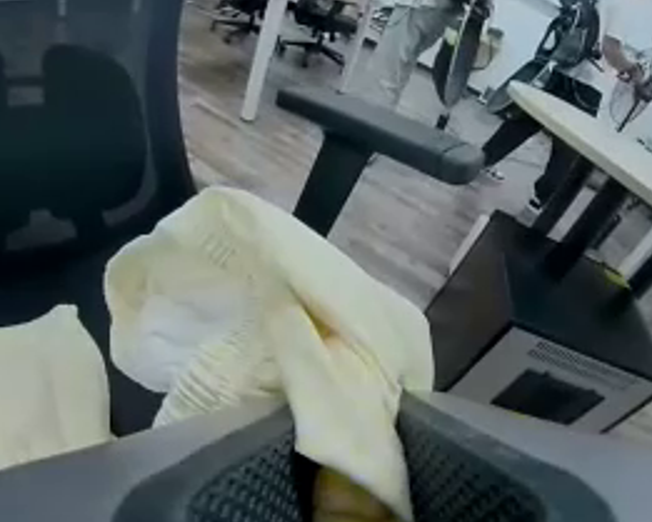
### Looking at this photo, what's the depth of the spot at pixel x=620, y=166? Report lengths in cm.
About 65 cm from the camera.

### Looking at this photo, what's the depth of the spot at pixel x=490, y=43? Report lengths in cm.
About 448 cm from the camera.

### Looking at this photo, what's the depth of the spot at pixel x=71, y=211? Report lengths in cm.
About 54 cm from the camera.

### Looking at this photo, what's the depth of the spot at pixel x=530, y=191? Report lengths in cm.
About 273 cm from the camera.

